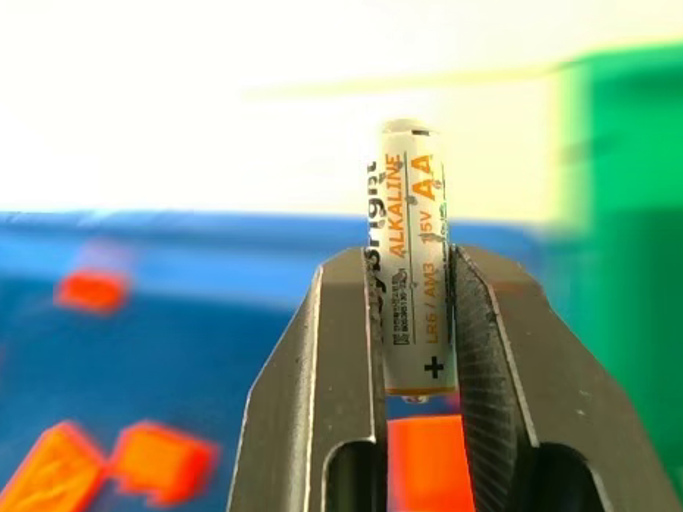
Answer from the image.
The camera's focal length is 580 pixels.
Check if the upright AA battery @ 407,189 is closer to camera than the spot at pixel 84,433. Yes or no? yes
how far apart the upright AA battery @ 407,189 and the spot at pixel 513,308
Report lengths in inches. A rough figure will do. about 1 in
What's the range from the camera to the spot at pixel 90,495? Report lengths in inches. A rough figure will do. about 9 in
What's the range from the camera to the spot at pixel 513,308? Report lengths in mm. about 73 mm
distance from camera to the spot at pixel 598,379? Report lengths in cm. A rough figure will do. about 6 cm
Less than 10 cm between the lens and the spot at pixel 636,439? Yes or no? yes
